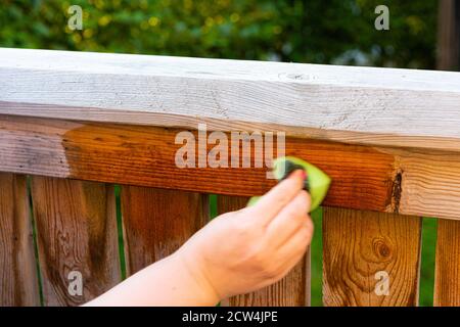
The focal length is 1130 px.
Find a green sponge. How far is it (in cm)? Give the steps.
Pixel: (311, 182)
Edge pixels: (273, 170), (328, 187)
Size in pixels = √((328 − 273)² + (187 − 170)²) = 58 px
True size ≈ 7.5 cm
Distance from the camera = focal length × true size / size in pixels = 1130 × 7.5 / 58 = 146.1 cm
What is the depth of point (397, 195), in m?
1.495
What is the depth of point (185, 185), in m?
1.595
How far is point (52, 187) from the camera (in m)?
1.731
